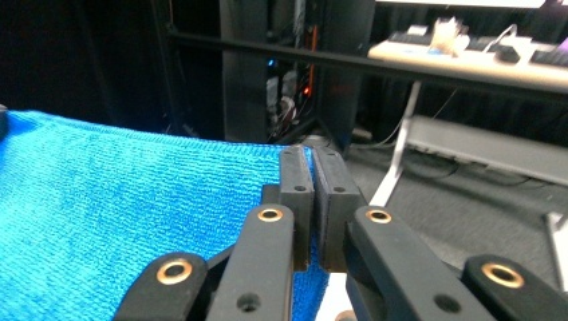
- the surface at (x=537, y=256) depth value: 119.6 centimetres.
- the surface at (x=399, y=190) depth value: 154.7 centimetres.
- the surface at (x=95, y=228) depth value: 17.8 centimetres.
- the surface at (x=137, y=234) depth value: 16.5 centimetres.
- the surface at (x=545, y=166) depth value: 123.9 centimetres.
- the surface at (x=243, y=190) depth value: 14.2 centimetres.
